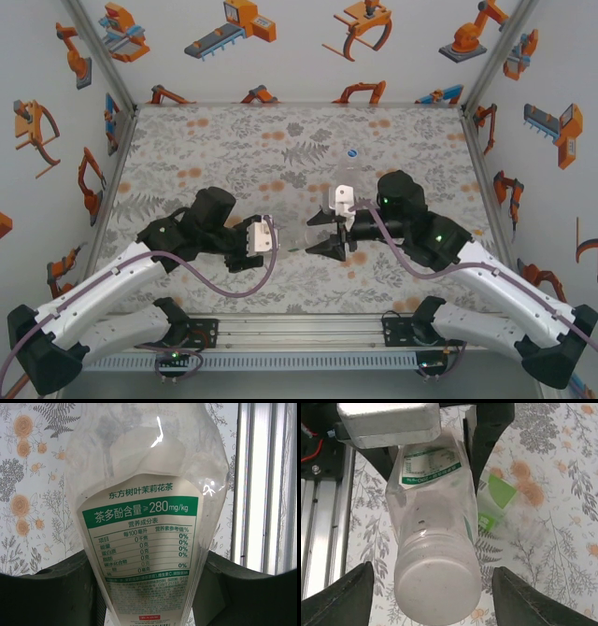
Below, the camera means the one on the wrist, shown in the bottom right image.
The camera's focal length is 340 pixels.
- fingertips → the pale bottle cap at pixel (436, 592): 9 mm
